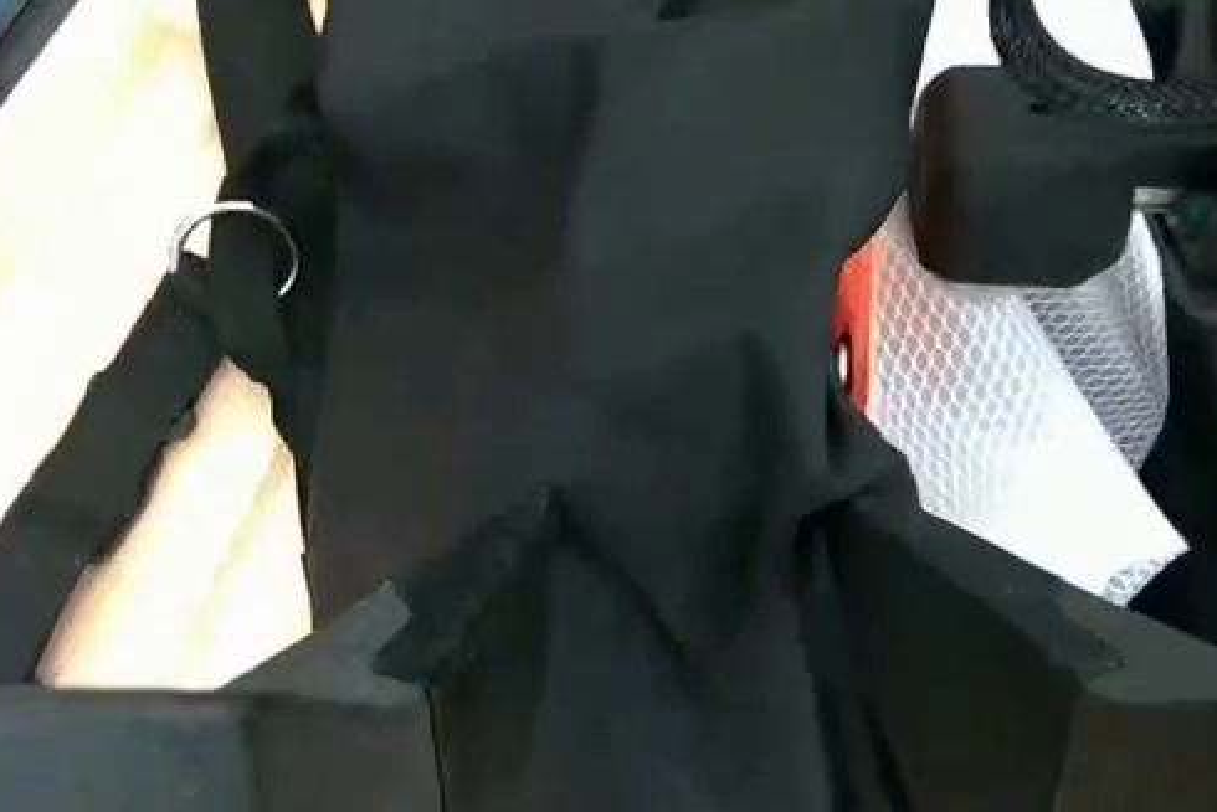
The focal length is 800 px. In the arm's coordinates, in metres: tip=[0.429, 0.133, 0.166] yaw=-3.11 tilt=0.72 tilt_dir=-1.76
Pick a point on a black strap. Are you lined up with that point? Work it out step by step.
Black strap: pixel (209, 316)
Going straight down, the gripper lands at: (550, 590)
Error right in the image: about -0.116 m
Error up in the image: about 0.084 m
Image right, in the arm's axes = (cos(yaw), sin(yaw)) = (cos(-3.11), sin(-3.11)) = (-1.000, -0.032)
Image up, in the arm's axes = (-sin(yaw), cos(yaw)) = (0.032, -1.000)
Move = error right * image right + error up * image up = -0.116 * (-1.000, -0.032) + 0.084 * (0.032, -1.000) = (0.119, -0.080) m
Goal = tip + move = (0.429, 0.133) + (0.119, -0.080) = (0.548, 0.053) m
Distance to move = sqrt(0.119^2 + (-0.080)^2) = 0.143 m
Lined up (within 0.02 m)? 0.143 >= 0.02, so no
